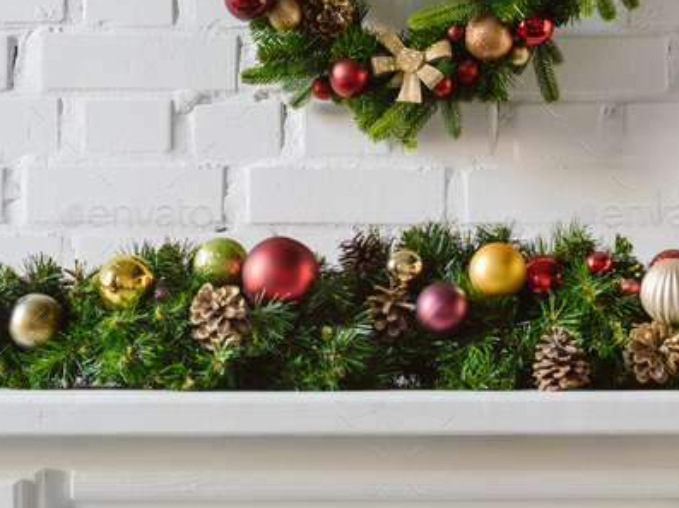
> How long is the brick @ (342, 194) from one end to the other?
Maybe 25 centimeters.
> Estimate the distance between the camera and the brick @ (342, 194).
Roughly 184 centimeters.
